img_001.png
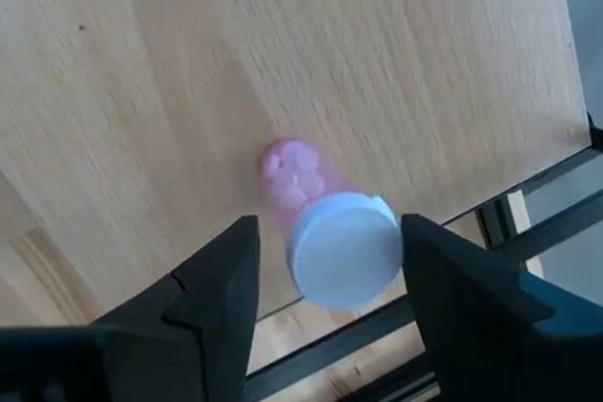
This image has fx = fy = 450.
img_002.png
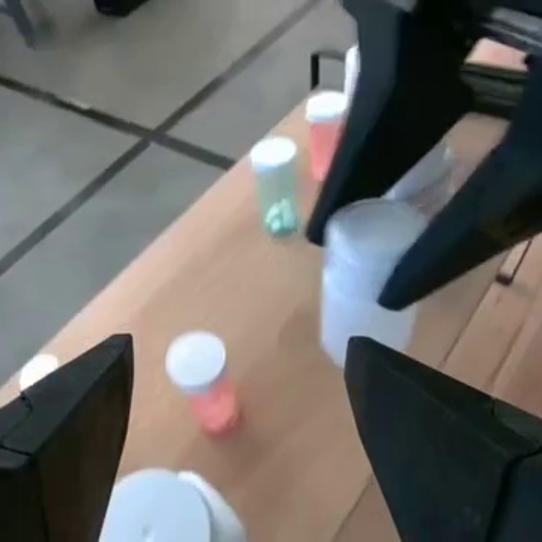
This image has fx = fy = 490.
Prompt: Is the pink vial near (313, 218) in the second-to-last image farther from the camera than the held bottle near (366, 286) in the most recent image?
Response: no

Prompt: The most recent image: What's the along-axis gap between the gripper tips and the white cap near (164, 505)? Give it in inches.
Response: 0.9 in

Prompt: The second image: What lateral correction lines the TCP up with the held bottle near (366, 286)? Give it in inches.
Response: right by 1.5 in

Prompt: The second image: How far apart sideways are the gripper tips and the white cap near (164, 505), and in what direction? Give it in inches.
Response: left by 0.9 in

